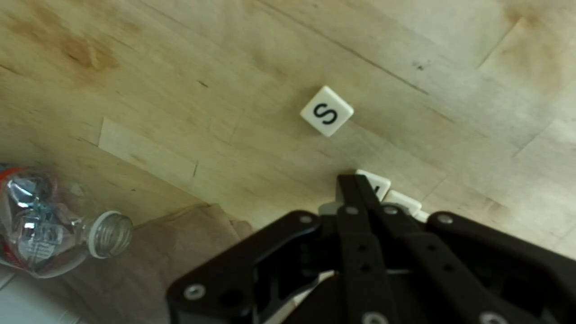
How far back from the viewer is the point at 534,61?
13.3cm

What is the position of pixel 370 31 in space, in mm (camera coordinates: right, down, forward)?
(33, -55, 138)

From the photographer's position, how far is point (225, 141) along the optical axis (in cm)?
18.0

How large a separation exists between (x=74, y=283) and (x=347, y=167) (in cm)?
25.0

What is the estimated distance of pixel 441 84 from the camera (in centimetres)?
14.4

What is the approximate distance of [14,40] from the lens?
172mm

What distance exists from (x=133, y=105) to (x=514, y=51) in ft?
0.594

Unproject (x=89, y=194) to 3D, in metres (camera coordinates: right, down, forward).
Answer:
(-0.134, 0.021, 0.221)

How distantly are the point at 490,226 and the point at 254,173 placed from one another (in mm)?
131

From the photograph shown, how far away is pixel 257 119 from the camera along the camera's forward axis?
169 mm

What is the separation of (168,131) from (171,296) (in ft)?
0.393

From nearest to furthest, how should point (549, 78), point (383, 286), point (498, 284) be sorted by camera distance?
point (383, 286) < point (498, 284) < point (549, 78)

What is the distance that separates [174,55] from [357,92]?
9.0 cm

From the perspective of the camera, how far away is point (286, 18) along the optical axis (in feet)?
0.464

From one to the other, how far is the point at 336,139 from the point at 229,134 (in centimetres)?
5.7

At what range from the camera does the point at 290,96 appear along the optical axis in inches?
6.28

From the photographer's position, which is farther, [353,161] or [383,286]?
[353,161]

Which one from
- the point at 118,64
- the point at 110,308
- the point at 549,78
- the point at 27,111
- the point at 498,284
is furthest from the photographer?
the point at 110,308

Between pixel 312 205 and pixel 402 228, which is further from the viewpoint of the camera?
pixel 312 205

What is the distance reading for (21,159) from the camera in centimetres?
21.8

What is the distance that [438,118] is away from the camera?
0.152 m

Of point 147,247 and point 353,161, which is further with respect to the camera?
point 147,247

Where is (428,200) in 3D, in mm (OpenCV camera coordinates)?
(73, 20, 175)
